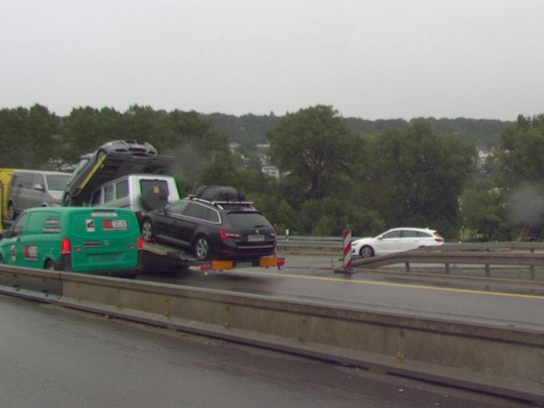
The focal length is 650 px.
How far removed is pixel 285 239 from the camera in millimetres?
16376

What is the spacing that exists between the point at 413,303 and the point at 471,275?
228 inches

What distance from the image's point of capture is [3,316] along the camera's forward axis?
11.8 m

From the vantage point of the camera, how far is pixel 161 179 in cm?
2038

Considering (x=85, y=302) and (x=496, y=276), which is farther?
(x=496, y=276)

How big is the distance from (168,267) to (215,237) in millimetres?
1700

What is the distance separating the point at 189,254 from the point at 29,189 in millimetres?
12119

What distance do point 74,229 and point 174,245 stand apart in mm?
4301

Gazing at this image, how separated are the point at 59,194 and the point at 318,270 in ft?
33.0

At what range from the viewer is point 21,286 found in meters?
14.0

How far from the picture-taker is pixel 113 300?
430 inches

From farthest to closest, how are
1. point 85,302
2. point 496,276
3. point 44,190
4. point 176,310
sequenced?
point 44,190 → point 496,276 → point 85,302 → point 176,310

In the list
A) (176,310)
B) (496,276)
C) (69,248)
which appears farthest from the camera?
(496,276)

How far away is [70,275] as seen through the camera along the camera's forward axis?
1474 centimetres

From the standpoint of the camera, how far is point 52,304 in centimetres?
1265

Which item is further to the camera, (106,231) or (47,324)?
(106,231)

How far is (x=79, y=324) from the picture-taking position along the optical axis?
37.7ft

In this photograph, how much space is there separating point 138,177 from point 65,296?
10082mm

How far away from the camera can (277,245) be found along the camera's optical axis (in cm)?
1626

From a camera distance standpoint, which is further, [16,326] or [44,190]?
[44,190]

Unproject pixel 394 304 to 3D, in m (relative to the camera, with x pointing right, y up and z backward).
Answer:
(2.21, -1.79, -11.69)

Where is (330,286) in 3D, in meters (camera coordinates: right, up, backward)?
(1.38, -1.89, -15.40)

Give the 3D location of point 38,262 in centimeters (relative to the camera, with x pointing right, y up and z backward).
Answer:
(-519, -129, -1612)
